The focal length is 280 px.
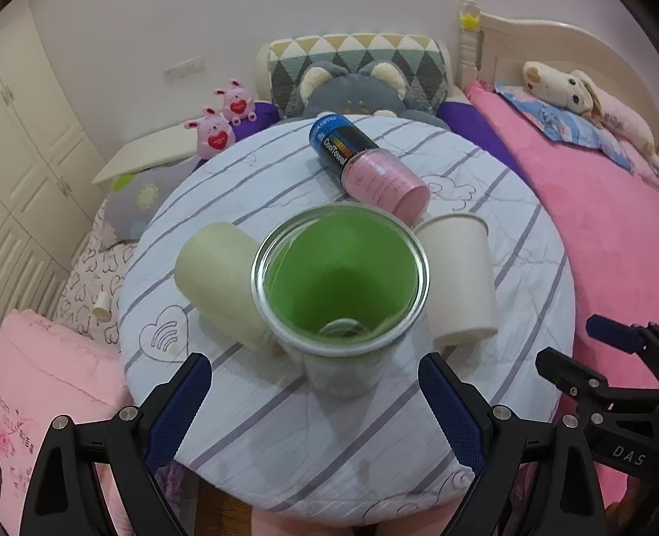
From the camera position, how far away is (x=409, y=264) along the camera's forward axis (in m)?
0.106

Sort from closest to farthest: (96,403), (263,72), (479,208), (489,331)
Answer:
(489,331) → (479,208) → (96,403) → (263,72)

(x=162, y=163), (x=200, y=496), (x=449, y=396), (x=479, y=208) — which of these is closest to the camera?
(x=449, y=396)

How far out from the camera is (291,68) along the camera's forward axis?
2.687ft

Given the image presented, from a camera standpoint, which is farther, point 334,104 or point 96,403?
point 334,104

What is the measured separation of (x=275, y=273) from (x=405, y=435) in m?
0.154

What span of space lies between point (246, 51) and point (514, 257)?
1275mm

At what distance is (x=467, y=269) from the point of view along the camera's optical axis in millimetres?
176

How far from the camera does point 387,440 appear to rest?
6.60 inches

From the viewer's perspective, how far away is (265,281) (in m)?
0.104

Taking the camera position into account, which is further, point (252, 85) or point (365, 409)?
point (252, 85)

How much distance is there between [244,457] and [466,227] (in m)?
0.240

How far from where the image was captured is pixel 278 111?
0.919 m

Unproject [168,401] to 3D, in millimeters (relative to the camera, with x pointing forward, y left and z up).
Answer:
(71, 52, -43)

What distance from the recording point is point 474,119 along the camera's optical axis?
0.704 metres

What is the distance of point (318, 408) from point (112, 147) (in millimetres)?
2014

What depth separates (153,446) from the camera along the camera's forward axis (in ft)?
0.182

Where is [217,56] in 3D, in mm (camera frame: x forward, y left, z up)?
(907, 486, 976)

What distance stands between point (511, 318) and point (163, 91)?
162.6 cm

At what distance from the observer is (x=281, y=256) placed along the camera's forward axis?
11.1cm

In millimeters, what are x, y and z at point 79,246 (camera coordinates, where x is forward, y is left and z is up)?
(1232, 1607, 161)

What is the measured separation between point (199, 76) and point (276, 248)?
1401 mm
